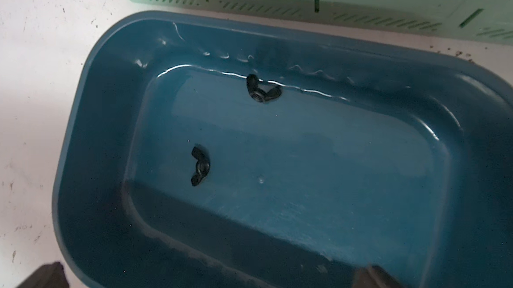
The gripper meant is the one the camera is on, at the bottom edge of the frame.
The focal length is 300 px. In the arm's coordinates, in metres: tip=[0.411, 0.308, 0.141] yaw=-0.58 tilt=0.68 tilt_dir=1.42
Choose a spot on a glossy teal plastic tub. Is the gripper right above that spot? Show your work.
Glossy teal plastic tub: at (394, 166)
Spot straight below the gripper: (272, 216)
Error right in the image: about 0.078 m
Error up in the image: about 0.033 m
Image right, in the arm's axes = (cos(yaw), sin(yaw)) = (cos(-0.58), sin(-0.58)) = (0.836, -0.548)
Image up, in the arm's axes = (-sin(yaw), cos(yaw)) = (0.548, 0.836)
Move = error right * image right + error up * image up = 0.078 * (0.836, -0.548) + 0.033 * (0.548, 0.836) = (0.083, -0.015) m
Target = tip + move = (0.411, 0.308) + (0.083, -0.015) = (0.494, 0.293) m
Distance to move = sqrt(0.083^2 + (-0.015)^2) = 0.084 m
Lined up (within 0.02 m)? 0.084 >= 0.02, so no
